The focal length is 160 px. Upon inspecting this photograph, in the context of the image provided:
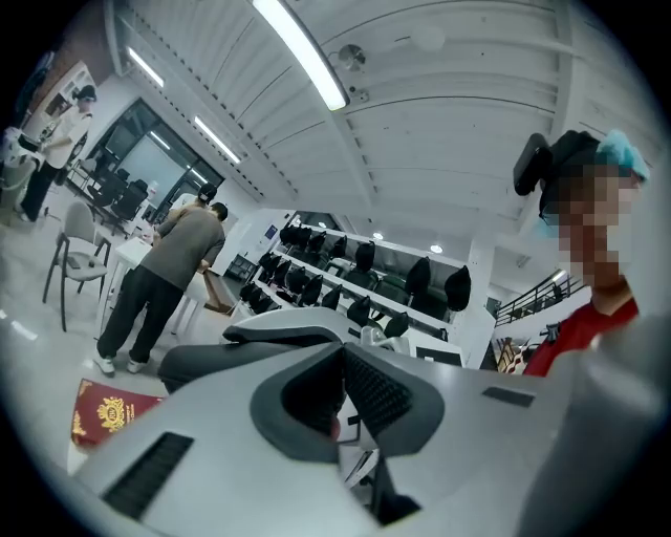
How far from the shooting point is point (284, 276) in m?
1.534

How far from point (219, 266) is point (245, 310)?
3.042 metres

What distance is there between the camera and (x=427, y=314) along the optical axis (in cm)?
102.4

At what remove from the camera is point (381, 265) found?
5.496 ft

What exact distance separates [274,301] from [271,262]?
0.462 metres

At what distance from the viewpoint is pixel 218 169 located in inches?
128.25

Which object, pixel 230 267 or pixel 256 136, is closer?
pixel 256 136

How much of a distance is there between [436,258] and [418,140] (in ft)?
3.878

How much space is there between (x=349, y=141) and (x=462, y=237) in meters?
1.677

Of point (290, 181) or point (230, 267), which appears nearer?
point (290, 181)

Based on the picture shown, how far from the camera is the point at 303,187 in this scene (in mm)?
2979

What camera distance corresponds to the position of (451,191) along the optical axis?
1.490 m

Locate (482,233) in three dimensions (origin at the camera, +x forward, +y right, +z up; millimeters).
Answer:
(1355, 1560, 356)

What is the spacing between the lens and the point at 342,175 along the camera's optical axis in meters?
2.200

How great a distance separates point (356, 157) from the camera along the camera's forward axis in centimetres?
164.2

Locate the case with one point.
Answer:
(103,412)

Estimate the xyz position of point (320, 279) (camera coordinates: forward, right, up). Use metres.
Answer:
(1.307, -0.156, -0.112)
